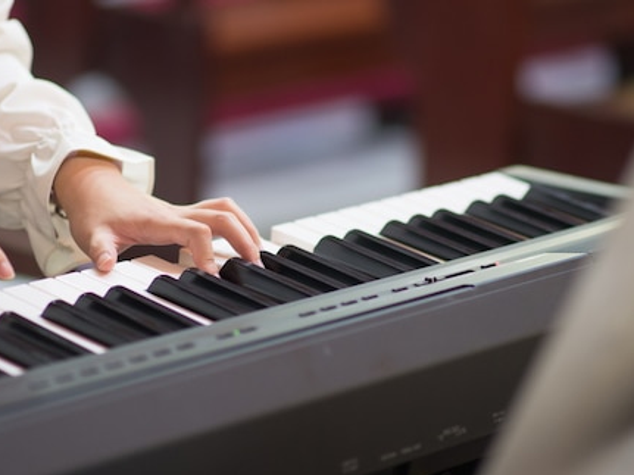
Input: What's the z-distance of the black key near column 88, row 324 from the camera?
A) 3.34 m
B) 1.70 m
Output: B
